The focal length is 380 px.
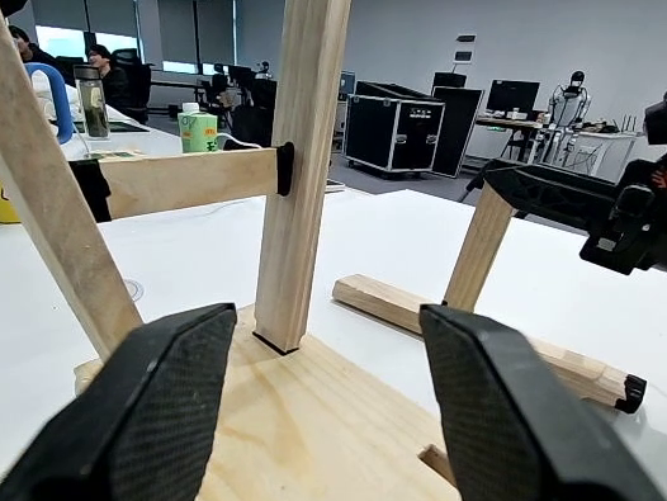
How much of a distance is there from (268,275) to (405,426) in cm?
12.3

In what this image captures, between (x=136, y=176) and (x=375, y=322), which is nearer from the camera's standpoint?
(x=136, y=176)

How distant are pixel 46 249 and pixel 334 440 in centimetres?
15.1

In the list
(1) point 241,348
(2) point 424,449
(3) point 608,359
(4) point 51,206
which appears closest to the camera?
(4) point 51,206

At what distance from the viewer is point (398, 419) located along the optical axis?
20.0 centimetres

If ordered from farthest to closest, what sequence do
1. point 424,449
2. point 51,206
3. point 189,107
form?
point 189,107
point 424,449
point 51,206

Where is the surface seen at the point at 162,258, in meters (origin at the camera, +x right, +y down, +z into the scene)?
(-0.190, 0.009, 0.423)

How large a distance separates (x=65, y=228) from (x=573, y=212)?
0.266 m

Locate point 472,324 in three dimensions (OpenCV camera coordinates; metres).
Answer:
(0.027, 0.015, 0.076)

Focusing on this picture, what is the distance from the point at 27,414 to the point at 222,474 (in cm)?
13.2

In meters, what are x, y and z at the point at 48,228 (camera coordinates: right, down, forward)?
(-0.105, -0.008, 0.141)

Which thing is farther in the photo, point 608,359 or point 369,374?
point 608,359

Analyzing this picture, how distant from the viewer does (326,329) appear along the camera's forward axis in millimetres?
319

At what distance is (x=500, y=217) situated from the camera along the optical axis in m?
0.275

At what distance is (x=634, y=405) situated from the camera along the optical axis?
0.816 feet

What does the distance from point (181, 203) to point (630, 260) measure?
0.253 metres

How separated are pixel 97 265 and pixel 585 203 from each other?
262mm

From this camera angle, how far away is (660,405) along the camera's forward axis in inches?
10.58

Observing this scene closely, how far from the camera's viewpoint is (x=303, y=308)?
24.7 centimetres

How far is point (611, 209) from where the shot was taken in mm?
231

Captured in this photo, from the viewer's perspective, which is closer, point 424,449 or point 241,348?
point 424,449

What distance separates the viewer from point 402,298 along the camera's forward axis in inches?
13.46

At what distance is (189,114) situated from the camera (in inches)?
27.51
